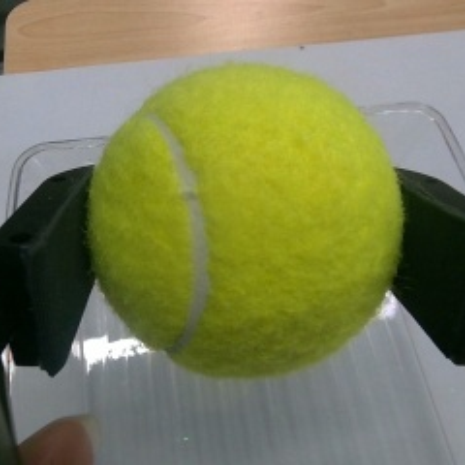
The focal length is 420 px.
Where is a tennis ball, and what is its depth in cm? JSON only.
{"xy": [247, 208], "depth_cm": 6.0}
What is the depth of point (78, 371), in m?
0.19
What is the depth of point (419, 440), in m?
0.18
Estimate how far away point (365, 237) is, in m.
0.07
